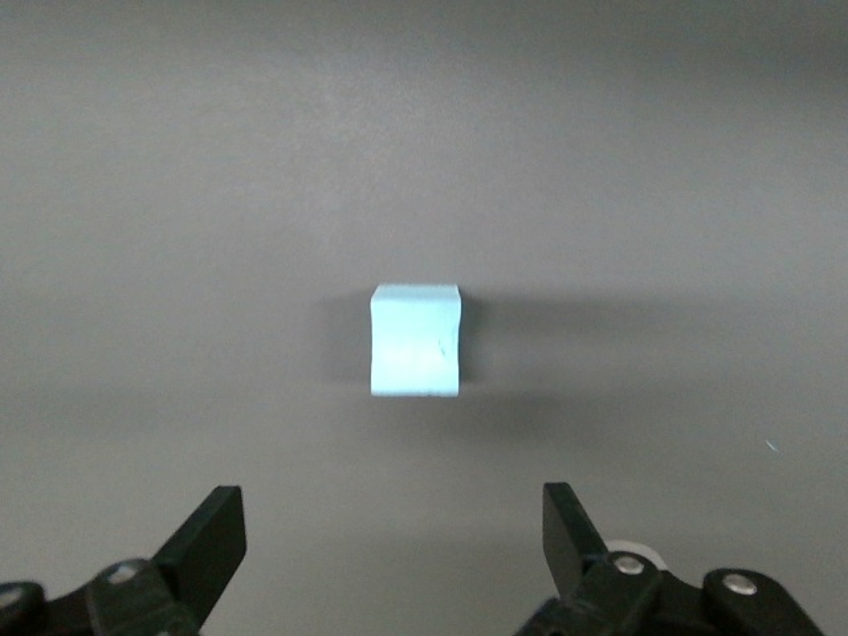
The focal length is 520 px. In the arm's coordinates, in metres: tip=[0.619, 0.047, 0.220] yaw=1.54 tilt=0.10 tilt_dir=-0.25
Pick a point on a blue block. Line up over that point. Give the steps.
Blue block: at (414, 317)
Going straight down, the gripper lands at: (417, 371)
Offset right in the picture ~ -0.001 m
Offset up in the picture ~ 0.036 m
Picture right, in the arm's axes = (cos(yaw), sin(yaw)) = (cos(1.54), sin(1.54)) = (0.031, 1.000)
Picture up, in the arm's axes = (-sin(yaw), cos(yaw)) = (-1.000, 0.031)
Move = offset right * picture right + offset up * picture up = -0.001 * (0.031, 1.000) + 0.036 * (-1.000, 0.031) = (-0.036, 0.000) m
Target = tip + move = (0.619, 0.047) + (-0.036, 0.000) = (0.583, 0.047) m
Distance to move = sqrt((-0.036)**2 + 0.000**2) = 0.036 m
Lined up to begin with (within 0.02 m)? 0.036 >= 0.02, so no
